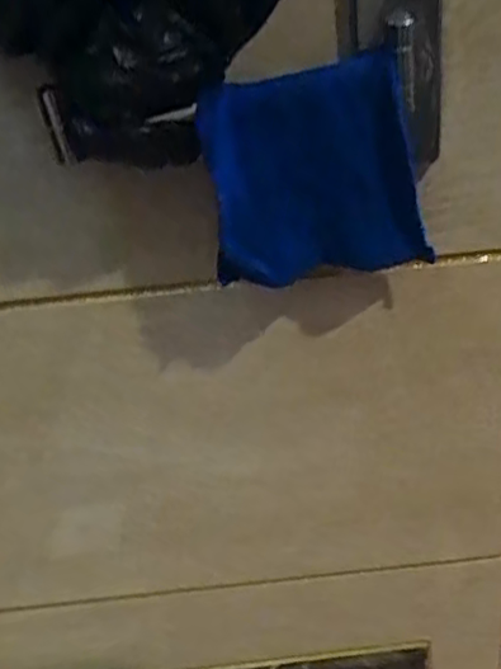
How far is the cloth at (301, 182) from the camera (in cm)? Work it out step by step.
Opposite edges: (323, 65), (365, 272)
Actual size ≈ 12.4 cm
Size in pixels = sqrt((365 - 323)^2 + (272 - 65)^2) = 211 px
Focal length ≈ 740 px
Depth = focal length * actual size / size in pixels = 740 * 12.4 / 211 = 43.5 cm
